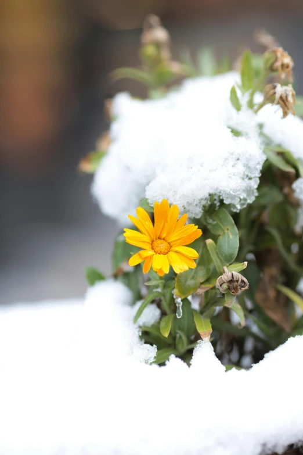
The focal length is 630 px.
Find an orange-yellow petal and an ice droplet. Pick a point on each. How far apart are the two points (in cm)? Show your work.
Orange-yellow petal: at (160, 216), depth ~ 38.5 cm
Ice droplet: at (178, 305), depth ~ 40.3 cm
Difference in the image plane ~ 5.8 cm
Depth difference = 40.3 - 38.5 = 1.8 cm
Straight-line distance = sqrt(difference in the image plane**2 + depth difference**2) = sqrt(5.8**2 + 1.8**2) = 6.1 cm
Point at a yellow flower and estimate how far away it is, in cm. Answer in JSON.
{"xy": [163, 240], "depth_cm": 38.7}
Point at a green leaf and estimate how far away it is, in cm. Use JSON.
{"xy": [194, 274], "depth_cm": 40.4}
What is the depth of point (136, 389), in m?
0.366
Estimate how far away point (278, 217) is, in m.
0.497
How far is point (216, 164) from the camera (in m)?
0.412
